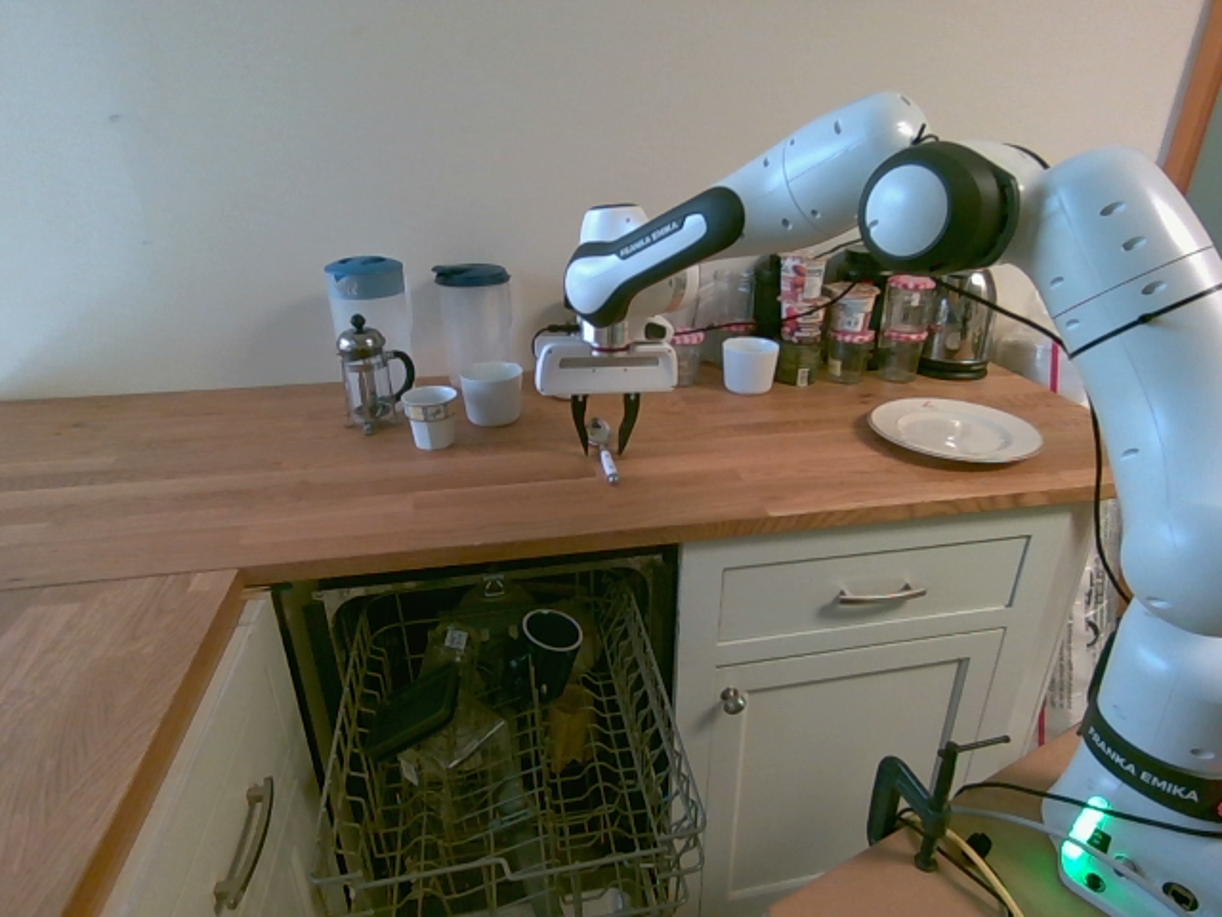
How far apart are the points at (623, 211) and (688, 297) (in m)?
0.136
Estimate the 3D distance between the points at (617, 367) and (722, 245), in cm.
32.4
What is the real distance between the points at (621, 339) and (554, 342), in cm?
9.1
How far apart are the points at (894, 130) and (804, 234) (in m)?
0.126
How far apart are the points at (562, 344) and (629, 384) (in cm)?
11.2
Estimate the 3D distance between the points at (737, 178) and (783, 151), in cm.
5.0
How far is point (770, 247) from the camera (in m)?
0.776
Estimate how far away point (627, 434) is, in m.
1.116
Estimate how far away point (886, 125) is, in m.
0.657
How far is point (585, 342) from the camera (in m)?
1.032
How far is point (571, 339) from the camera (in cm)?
104.9
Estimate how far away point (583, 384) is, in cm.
106.4
